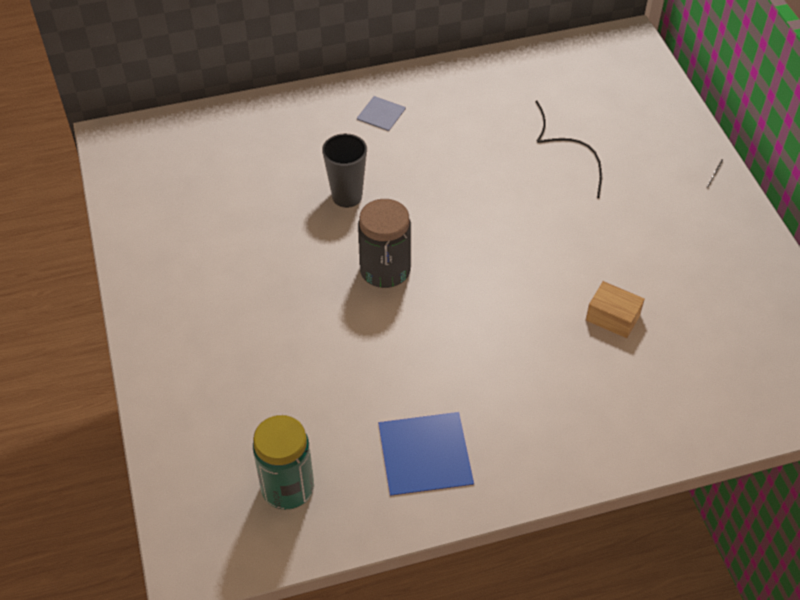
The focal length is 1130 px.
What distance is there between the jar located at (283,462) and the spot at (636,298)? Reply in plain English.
~56 centimetres

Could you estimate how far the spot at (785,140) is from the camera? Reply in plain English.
Around 172 centimetres.

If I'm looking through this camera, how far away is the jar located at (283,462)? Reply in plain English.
Close to 132 centimetres.

